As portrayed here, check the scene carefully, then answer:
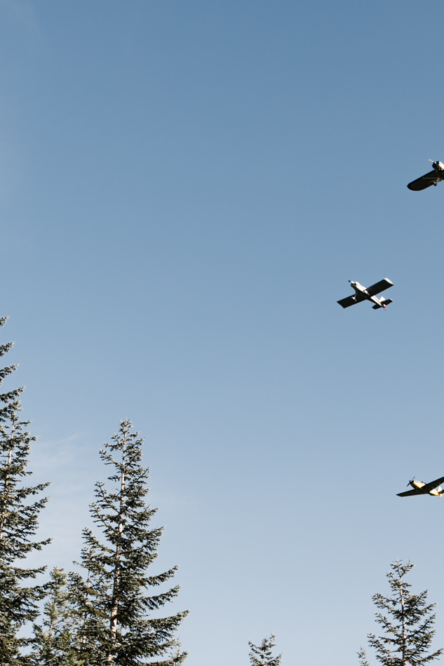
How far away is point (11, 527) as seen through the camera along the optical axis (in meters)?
27.0

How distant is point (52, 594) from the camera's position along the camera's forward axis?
106 feet

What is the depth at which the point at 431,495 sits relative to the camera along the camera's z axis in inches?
1010

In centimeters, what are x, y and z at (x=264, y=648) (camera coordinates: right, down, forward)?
(183, 1361, 3592)

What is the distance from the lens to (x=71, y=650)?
28.0m

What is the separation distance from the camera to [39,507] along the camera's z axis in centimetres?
2751

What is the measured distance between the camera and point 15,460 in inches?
1130

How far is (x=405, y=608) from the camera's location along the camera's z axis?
103ft

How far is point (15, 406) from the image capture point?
2498 cm

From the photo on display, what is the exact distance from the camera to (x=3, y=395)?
78.7 ft

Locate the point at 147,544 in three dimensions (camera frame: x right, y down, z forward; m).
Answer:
(-2.27, 6.63, 26.47)

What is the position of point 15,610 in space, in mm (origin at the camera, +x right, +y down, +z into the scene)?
(-6104, 8307, 25597)
